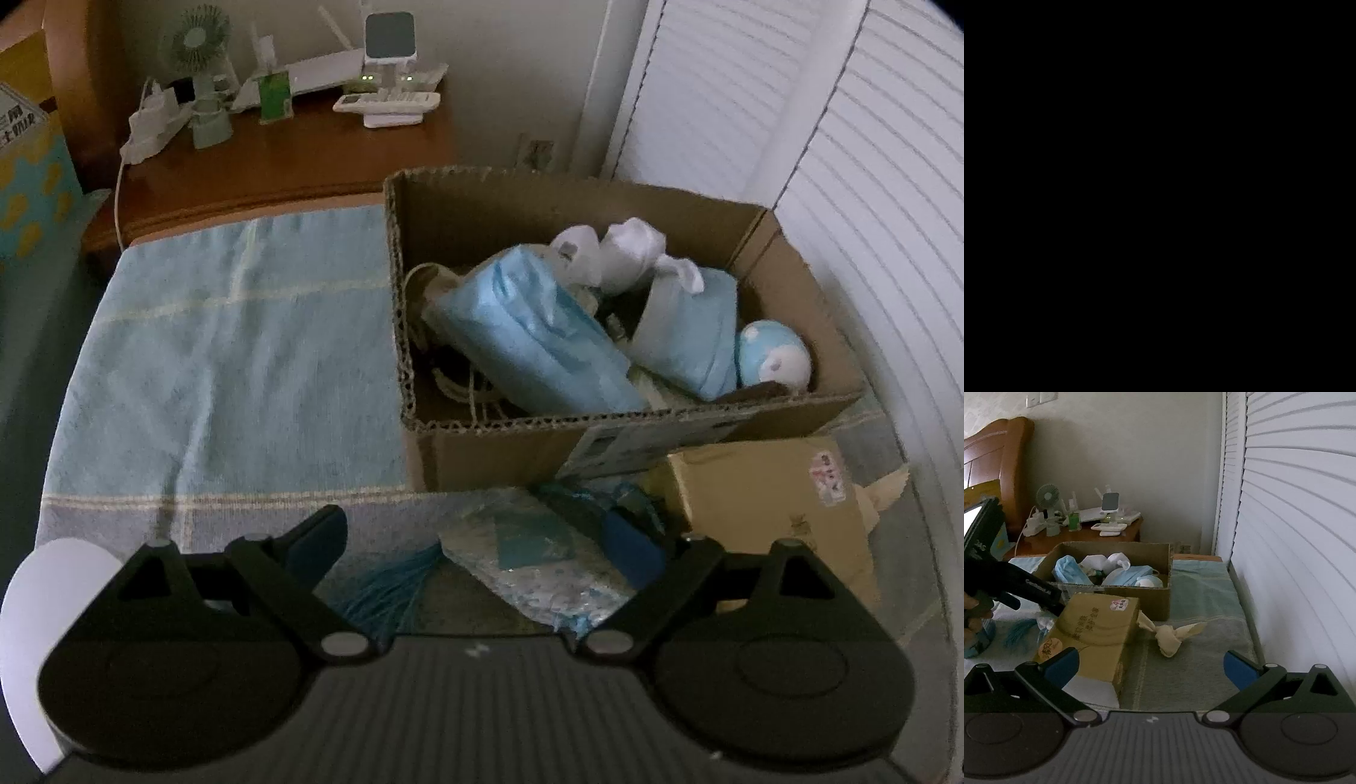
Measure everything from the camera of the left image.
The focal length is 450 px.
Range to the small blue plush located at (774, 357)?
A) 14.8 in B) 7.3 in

B

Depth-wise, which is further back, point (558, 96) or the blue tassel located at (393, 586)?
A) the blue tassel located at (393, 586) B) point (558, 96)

B

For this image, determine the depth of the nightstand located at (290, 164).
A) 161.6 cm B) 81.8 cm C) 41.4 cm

C

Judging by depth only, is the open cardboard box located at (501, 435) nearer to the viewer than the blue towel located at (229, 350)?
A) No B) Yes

B

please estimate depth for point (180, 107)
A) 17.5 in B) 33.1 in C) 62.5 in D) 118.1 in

A

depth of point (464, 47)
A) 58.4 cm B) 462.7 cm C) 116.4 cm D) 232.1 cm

A

